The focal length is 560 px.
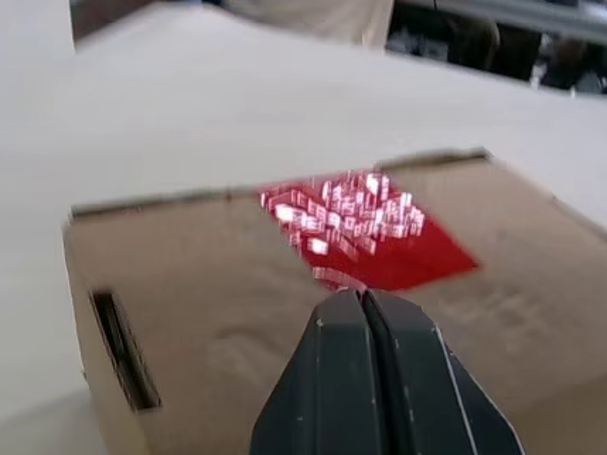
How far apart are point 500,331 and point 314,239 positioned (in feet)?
0.163

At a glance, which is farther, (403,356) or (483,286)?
(483,286)

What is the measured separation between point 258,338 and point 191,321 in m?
0.014

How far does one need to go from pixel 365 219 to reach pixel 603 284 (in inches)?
2.52

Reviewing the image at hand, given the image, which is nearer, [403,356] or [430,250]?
[403,356]

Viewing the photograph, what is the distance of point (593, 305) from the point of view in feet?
0.431

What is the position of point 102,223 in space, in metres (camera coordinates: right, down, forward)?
(-0.049, -0.001, 0.138)

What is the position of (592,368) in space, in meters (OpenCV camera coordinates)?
(0.061, 0.030, 0.112)

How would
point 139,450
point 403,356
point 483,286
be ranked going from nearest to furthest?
point 403,356
point 139,450
point 483,286

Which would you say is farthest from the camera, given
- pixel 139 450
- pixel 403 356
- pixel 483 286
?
pixel 483 286

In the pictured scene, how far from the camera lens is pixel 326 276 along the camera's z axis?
0.423 ft

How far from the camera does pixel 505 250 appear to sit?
14.9cm

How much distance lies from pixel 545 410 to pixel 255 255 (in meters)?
0.073

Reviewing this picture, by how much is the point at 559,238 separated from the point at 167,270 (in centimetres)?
11.0

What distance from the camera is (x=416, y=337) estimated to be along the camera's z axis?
7.2 centimetres

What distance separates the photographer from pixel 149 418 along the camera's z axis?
93mm

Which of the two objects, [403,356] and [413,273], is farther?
[413,273]

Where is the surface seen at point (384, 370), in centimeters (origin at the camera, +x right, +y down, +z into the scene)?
(1.0, 1.8, 6.8)

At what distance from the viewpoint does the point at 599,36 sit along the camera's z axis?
3.029 ft

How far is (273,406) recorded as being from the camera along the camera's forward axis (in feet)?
0.219

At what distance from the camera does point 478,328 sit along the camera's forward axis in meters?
0.120

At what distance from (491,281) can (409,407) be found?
8.2 centimetres

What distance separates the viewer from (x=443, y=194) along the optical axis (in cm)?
17.4
